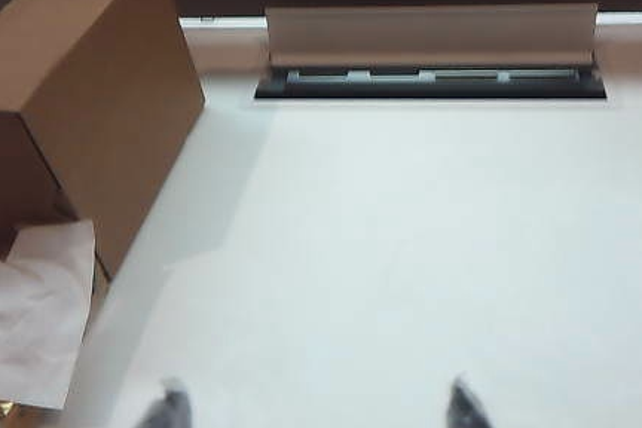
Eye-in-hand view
> How far away along the pointing direction is the cardboard box seen at (58, 118) from the gripper fingertips (cm)?
Roughly 34 cm.
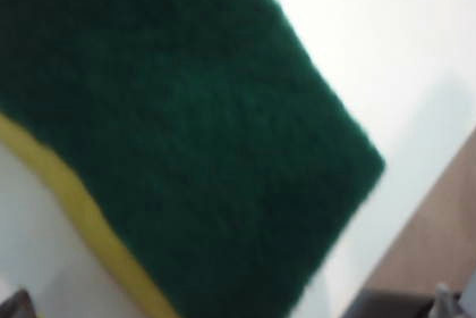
> How far away along the pointing direction is the sponge seen at (109, 27) from the gripper fingertips (cm)?
Roughly 3 cm.
